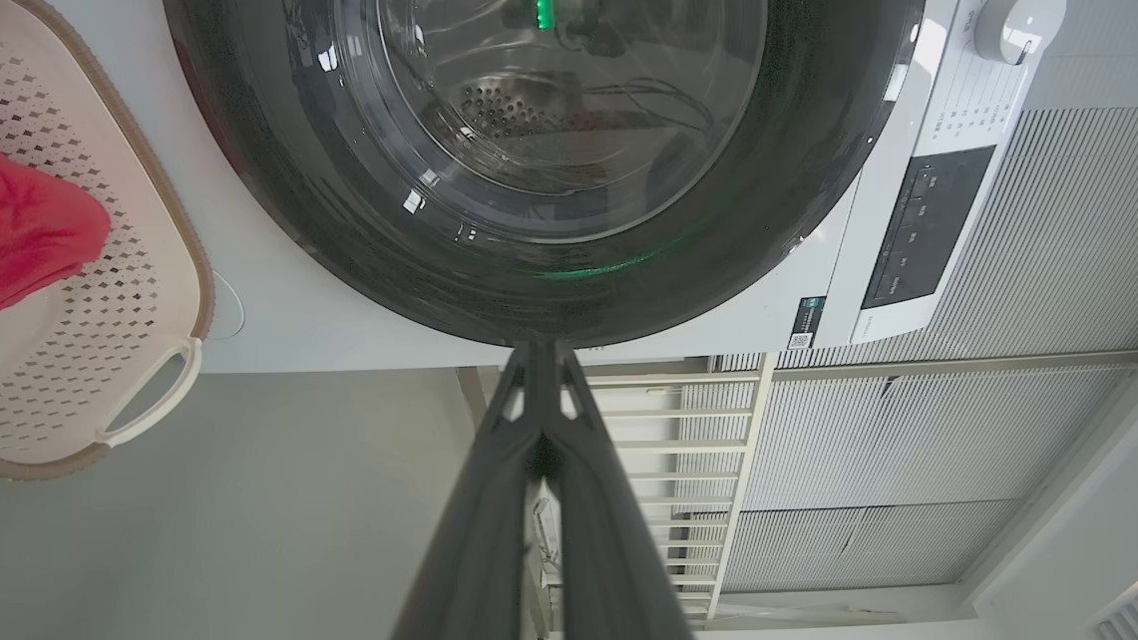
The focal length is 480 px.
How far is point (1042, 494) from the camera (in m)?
1.880
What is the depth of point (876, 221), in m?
0.426
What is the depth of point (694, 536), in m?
2.311
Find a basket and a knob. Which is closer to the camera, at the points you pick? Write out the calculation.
Basket: pixel (35, 377), depth ~ 37.6 cm
Knob: pixel (1023, 10), depth ~ 32.6 cm
Comparison: 32.6 < 37.6
Closer: knob
